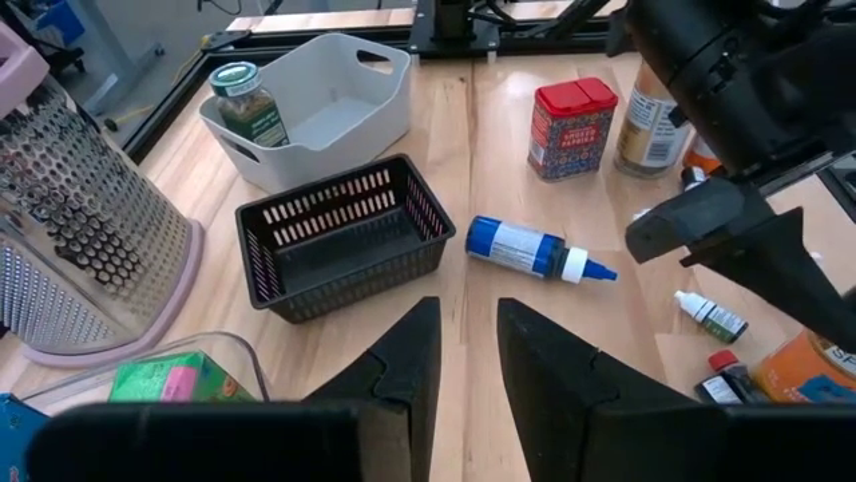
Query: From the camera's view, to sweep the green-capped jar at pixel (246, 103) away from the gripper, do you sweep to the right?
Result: no
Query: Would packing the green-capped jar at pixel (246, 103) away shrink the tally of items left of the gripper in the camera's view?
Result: yes
